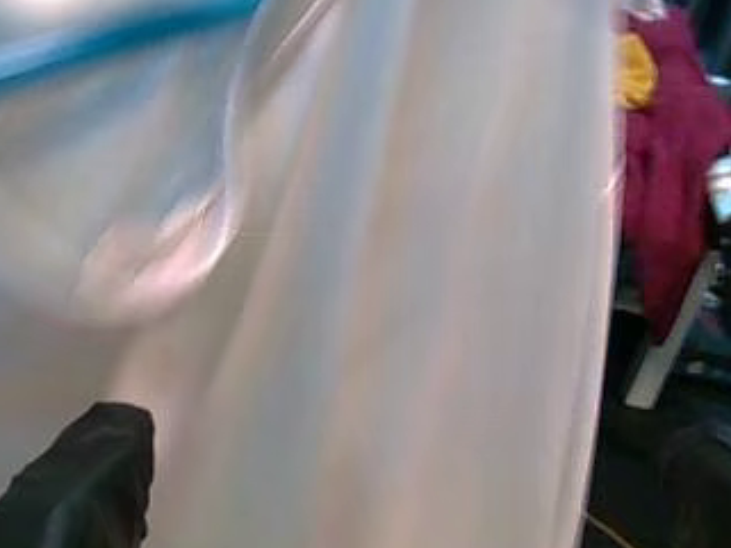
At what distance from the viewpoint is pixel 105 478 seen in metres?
0.085

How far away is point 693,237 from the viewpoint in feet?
3.555

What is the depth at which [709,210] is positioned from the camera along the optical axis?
1087 millimetres

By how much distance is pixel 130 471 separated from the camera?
0.089 m

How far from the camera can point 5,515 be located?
7.7cm
